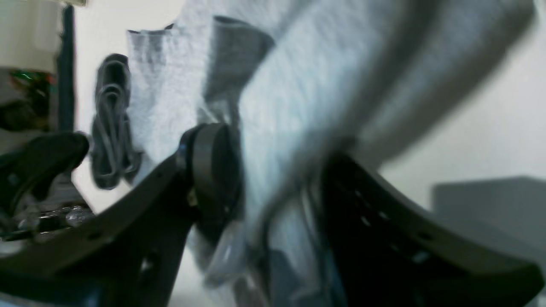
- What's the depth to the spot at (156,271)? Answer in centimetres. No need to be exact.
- approximately 7 cm
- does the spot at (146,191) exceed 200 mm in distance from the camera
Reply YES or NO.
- NO
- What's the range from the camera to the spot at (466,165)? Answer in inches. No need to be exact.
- approximately 3 in
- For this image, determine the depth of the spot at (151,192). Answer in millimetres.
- approximately 72 mm
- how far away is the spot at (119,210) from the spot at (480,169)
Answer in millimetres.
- approximately 106 mm
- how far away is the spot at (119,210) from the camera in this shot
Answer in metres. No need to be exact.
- approximately 0.06 m
